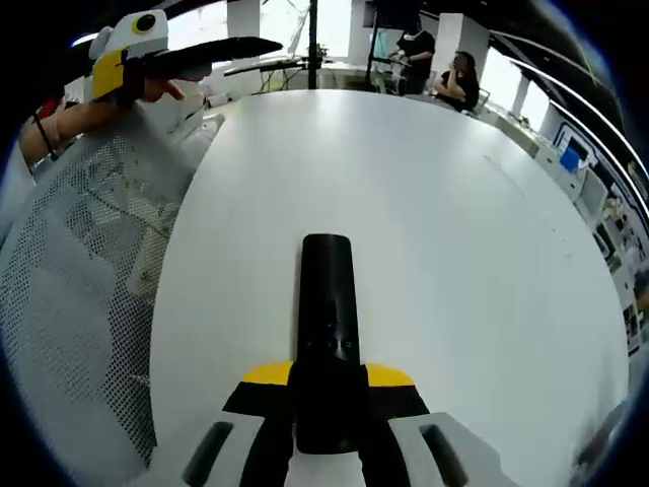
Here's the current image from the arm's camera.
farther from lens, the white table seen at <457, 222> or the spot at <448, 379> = The white table seen at <457, 222>
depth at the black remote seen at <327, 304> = 126 mm
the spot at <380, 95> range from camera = 532 mm
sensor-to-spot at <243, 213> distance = 194 mm
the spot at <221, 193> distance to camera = 212 mm
